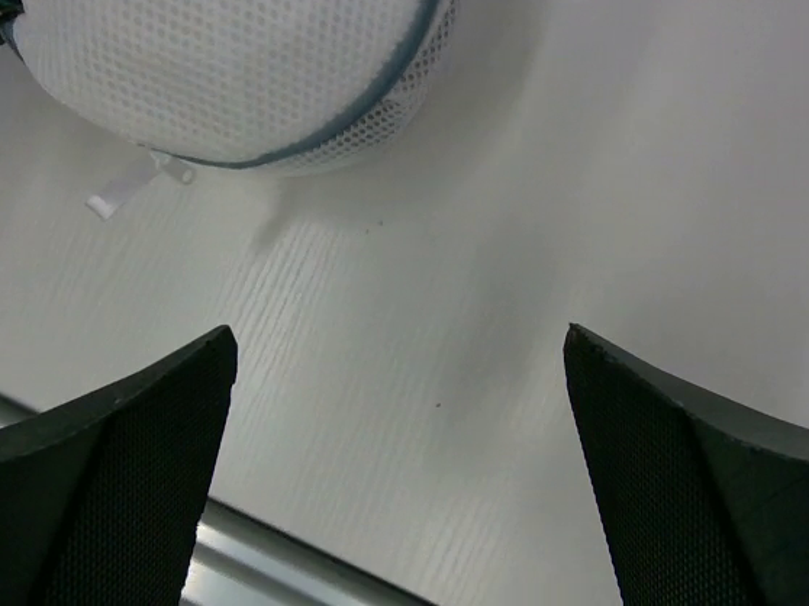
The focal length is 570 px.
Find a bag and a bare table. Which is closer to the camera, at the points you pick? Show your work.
Bag: pixel (219, 28), depth ≈ 18.3 cm
Bare table: pixel (399, 337), depth ≈ 29.2 cm
Compare the depths: 18.3 < 29.2
Closer to the camera: bag
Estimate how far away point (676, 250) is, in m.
0.28
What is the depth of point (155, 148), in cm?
21.4
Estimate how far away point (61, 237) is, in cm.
31.5
